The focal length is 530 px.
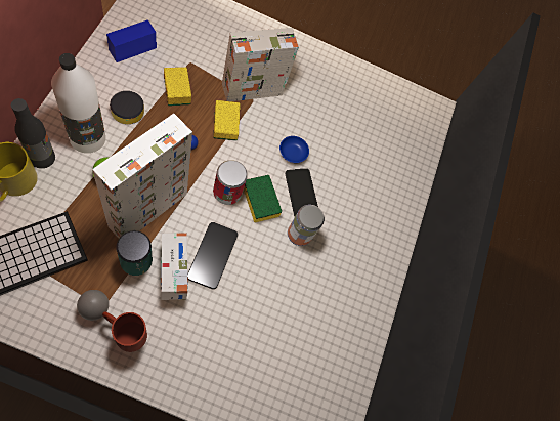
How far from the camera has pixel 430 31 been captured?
2.67 meters

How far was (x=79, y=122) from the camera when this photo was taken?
1.20m

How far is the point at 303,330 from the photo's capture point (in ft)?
4.15

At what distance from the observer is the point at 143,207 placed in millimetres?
1177

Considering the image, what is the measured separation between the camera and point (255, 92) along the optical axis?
145.9 cm

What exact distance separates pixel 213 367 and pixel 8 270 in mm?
501

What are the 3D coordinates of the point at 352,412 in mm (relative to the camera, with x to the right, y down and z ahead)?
(167, 464, 1215)

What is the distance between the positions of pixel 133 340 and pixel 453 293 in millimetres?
691

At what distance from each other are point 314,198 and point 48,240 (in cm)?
65.5

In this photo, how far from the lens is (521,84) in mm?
1201

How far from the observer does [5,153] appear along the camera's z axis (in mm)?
1230

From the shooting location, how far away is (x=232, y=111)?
4.650 feet

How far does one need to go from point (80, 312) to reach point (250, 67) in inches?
28.00

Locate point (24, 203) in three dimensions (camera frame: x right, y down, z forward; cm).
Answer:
(-60.3, -1.7, 124.9)

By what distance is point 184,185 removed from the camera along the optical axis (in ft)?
4.18

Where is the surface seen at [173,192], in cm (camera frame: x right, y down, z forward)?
(-25.0, -4.3, 124.8)
